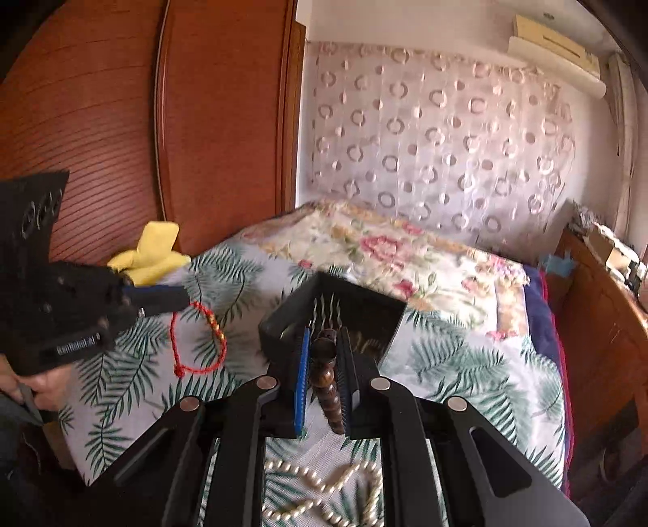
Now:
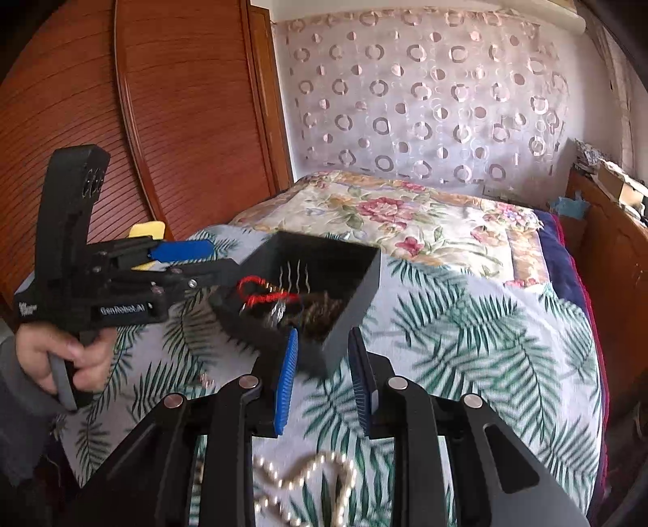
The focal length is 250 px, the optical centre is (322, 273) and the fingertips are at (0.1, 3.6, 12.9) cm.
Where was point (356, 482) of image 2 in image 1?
[381, 484]
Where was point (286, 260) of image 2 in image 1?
[320, 293]
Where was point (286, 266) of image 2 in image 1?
[320, 299]
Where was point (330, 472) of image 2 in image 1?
[362, 477]
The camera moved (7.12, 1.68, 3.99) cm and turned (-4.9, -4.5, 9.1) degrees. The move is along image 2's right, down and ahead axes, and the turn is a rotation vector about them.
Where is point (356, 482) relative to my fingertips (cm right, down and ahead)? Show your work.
Match in image 1: (381, 484)
Lens distortion: too large to triangulate
Depth: about 12.9 cm
Right of the camera: about 2.3 cm
Down from the camera: about 14.7 cm
From the fingertips = (right, down, depth) - fingertips = (2.3, 14.7, 12.9) - (0.1, 3.6, 12.9) = (2.2, 11.1, 0.0) cm
If I closed now, would that point be between the fingertips? no
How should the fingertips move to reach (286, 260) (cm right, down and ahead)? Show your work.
Match in image 1: (320, 293)
Lens distortion: small
With the camera's turn undone = (320, 293) rotated by (4.9, 4.5, -9.1) degrees = (341, 270)
Parallax in x = 341 - 286 = 55 px
Pixels from centre = 341 - 322 = 19 px
Depth = (focal length * move right - pixels from centre * move ahead) / parallax = (250 * 7.12 - 19 * 3.99) / 55 = (1780 - 75.81) / 55 = 1704.19 / 55 = 31.0 cm
Right of the camera = (x - centre x) * depth / focal length = (286 - 322) * 31.0 / 250 = -4.5 cm
Down from the camera = (y - centre y) * depth / focal length = (260 - 273) * 31.0 / 250 = -1.6 cm
From the fingertips = (right, down, depth) - fingertips = (-4.5, -1.6, 31.0) - (0.1, 3.6, 12.9) = (-4.6, -5.2, 18.1) cm
If I closed now, would that point be between the fingertips? no
